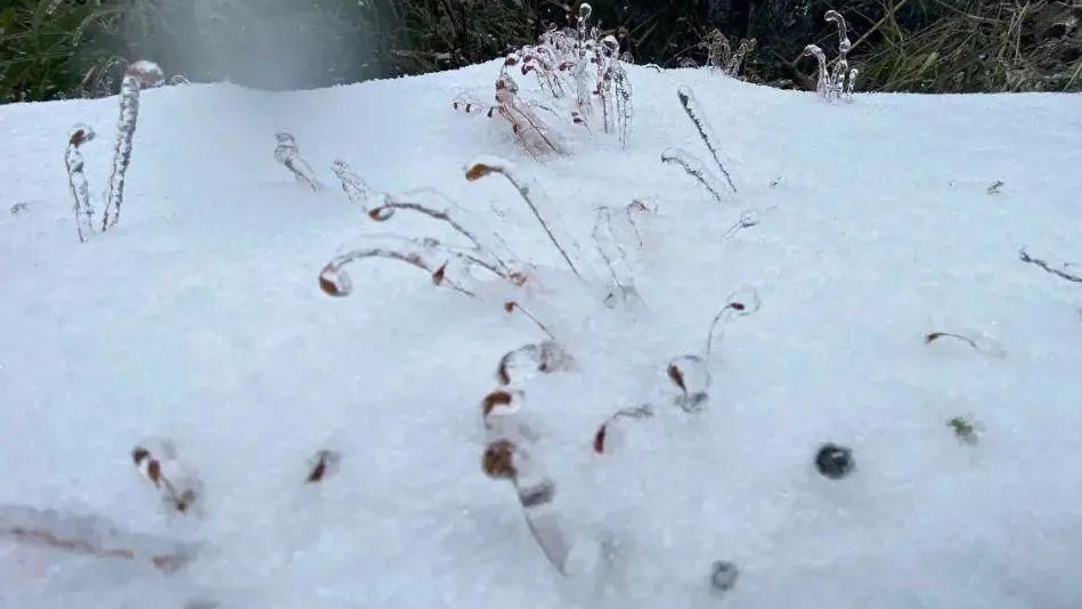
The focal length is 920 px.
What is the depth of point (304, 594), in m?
0.155
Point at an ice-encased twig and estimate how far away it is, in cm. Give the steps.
Position in the image: (125, 134)
Edge pixels: (106, 229), (143, 61)
Span in pixels = sqrt((143 - 106)^2 + (229 - 61)^2) = 172 px
Real span: about 4.5 cm
Depth = focal length * real span / span in pixels = 920 * 4.5 / 172 = 24.1 cm
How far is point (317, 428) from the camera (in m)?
0.179
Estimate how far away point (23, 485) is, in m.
0.168
